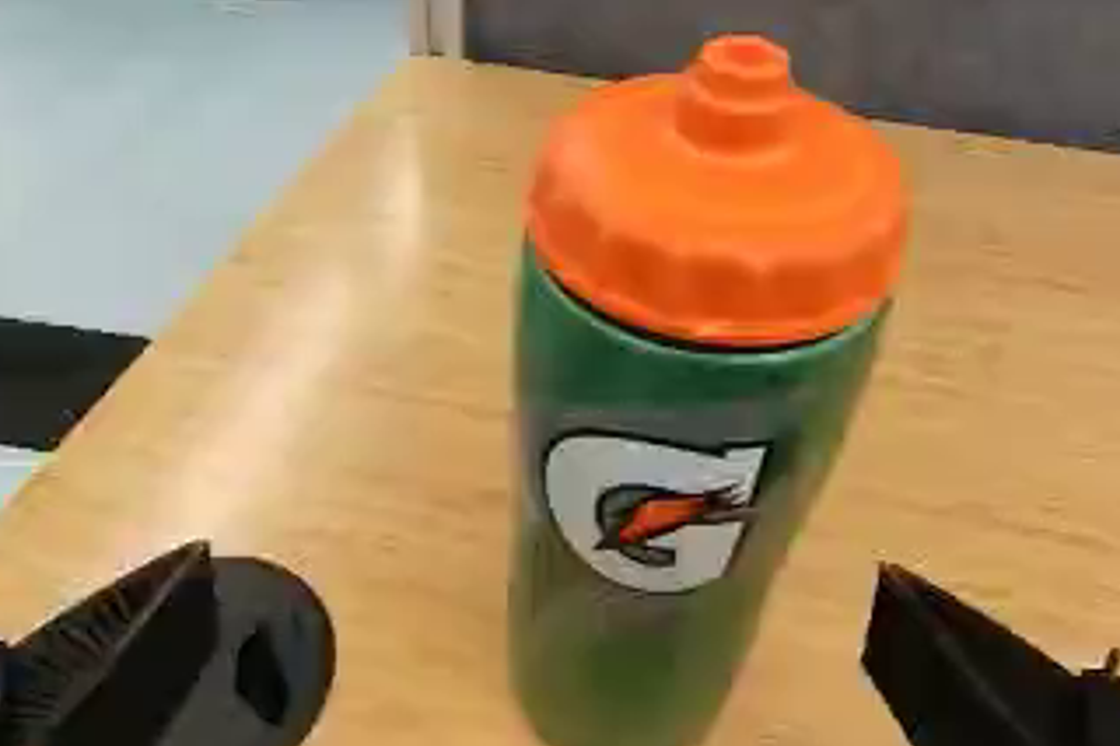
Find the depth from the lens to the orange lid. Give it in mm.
135 millimetres.
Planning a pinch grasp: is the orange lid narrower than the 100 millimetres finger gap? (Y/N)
Y.
